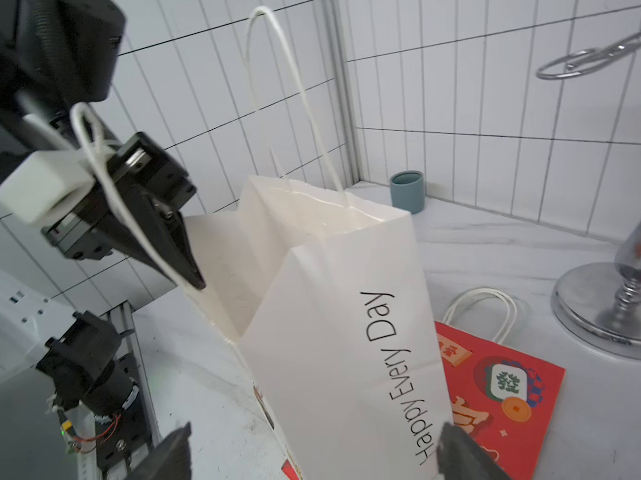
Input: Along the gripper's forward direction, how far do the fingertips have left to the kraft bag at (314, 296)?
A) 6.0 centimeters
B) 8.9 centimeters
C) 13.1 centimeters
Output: B
